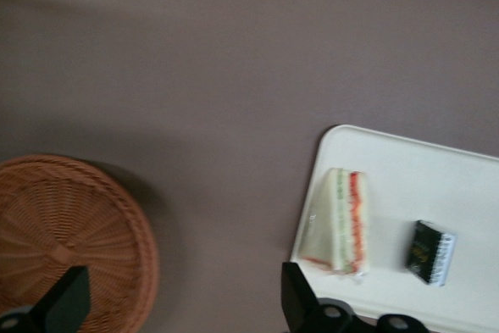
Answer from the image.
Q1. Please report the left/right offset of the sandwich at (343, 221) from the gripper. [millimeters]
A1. Just about 172 mm right.

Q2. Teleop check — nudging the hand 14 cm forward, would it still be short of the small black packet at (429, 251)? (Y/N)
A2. Y

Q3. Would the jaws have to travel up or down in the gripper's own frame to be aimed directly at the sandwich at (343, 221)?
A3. Move the gripper down.

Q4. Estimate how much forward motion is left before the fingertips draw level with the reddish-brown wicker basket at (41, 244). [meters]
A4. 0.293 m along the approach axis.

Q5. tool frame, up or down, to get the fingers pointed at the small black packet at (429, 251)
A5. The gripper should go down.

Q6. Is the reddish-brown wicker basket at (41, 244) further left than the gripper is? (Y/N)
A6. Y

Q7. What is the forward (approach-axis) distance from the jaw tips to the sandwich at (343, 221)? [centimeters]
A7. 28.3 cm in the pointing direction.

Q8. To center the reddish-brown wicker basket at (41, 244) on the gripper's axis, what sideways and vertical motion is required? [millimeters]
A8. It's 259 mm left and 120 mm down.

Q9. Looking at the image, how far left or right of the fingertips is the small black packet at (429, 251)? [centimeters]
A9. Looks like 27.9 cm right.

